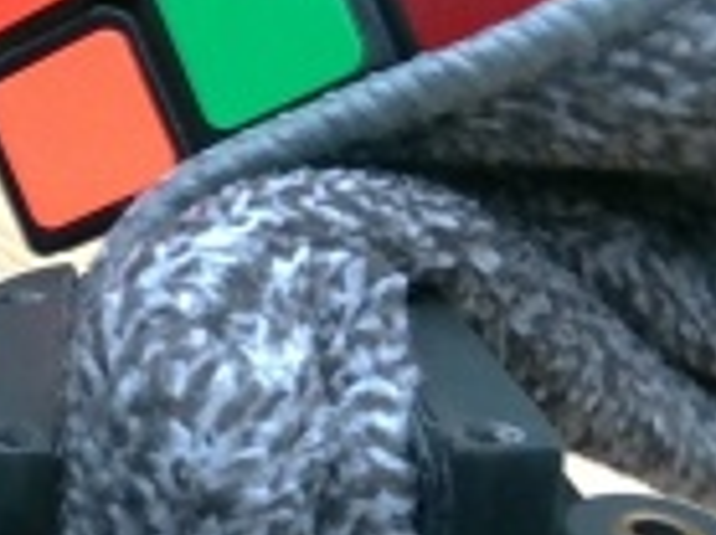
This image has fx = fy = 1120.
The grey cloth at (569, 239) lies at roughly 9.0 centimeters from the camera.
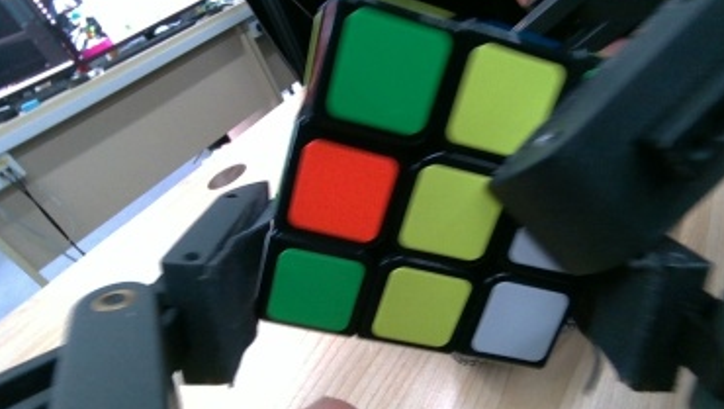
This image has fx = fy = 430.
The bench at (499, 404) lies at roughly 17.2 centimeters from the camera.
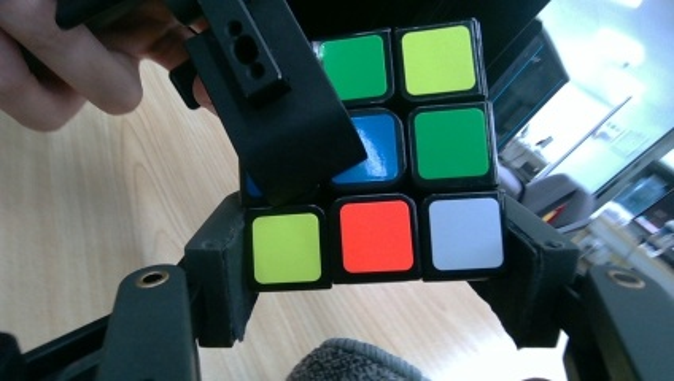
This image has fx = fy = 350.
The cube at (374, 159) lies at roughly 7.4 centimeters from the camera.
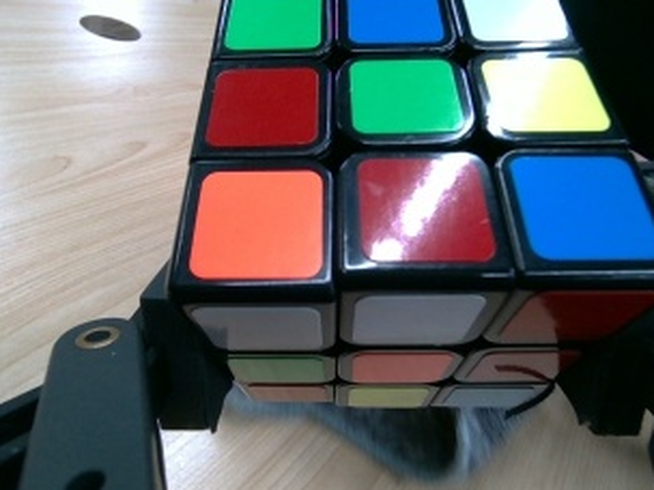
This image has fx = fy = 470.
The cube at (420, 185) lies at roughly 6.7 centimeters from the camera.
